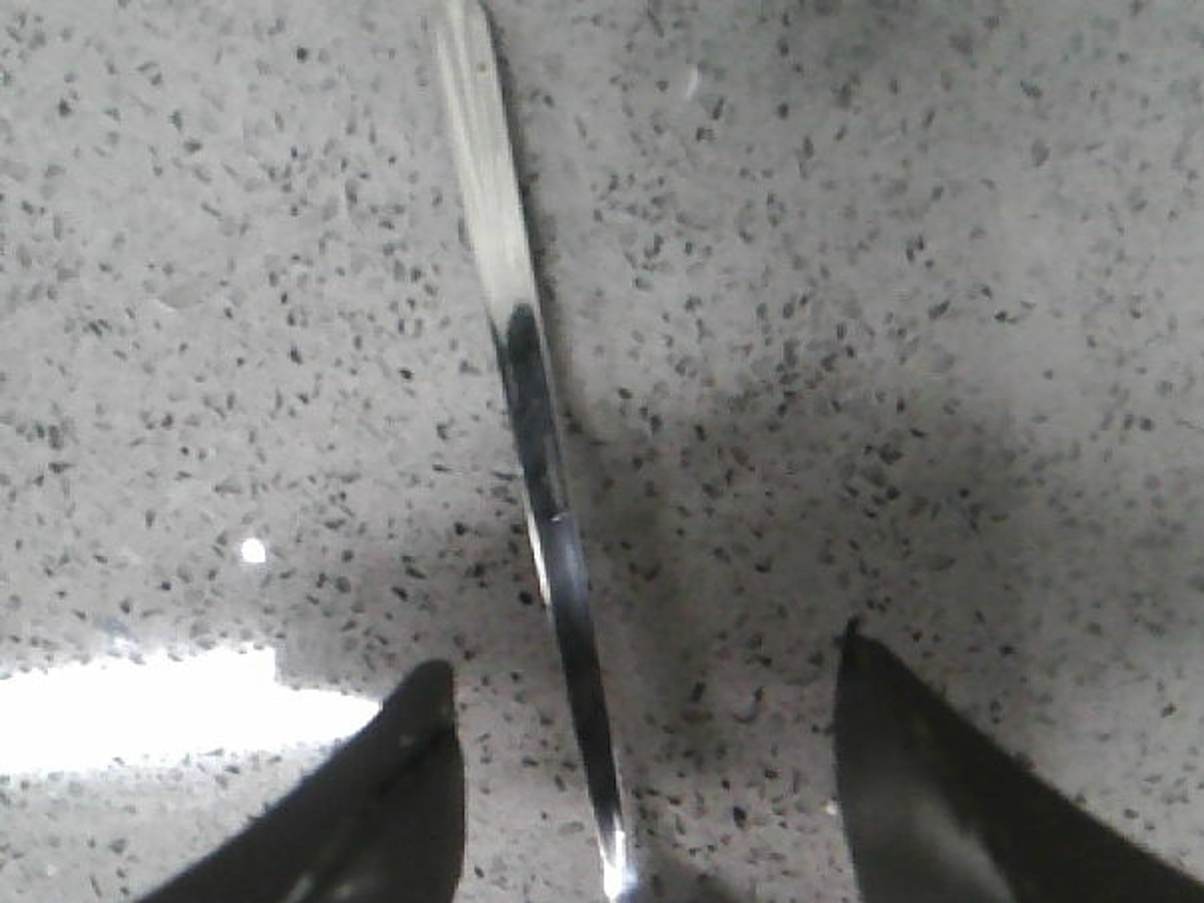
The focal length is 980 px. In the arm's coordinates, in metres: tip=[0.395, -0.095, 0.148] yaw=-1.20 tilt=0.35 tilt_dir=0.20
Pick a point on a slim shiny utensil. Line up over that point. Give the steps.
Slim shiny utensil: pixel (529, 409)
Where the gripper would land: (640, 658)
Offset right in the picture ≈ -0.016 m
Offset up in the picture ≈ 0.038 m
Picture right, in the arm's axes = (cos(yaw), sin(yaw)) = (cos(-1.20), sin(-1.20)) = (0.362, -0.932)
Picture up, in the arm's axes = (-sin(yaw), cos(yaw)) = (0.932, 0.362)
Move = offset right × picture right + offset up × picture up = -0.016 × (0.362, -0.932) + 0.038 × (0.932, 0.362) = (0.030, 0.029) m
Target = tip + move = (0.395, -0.095) + (0.030, 0.029) = (0.425, -0.066) m
Distance to move = √(0.030² + 0.029²) = 0.042 m
Lined up to begin with (within 0.02 m)? 0.042 ≥ 0.02, so no
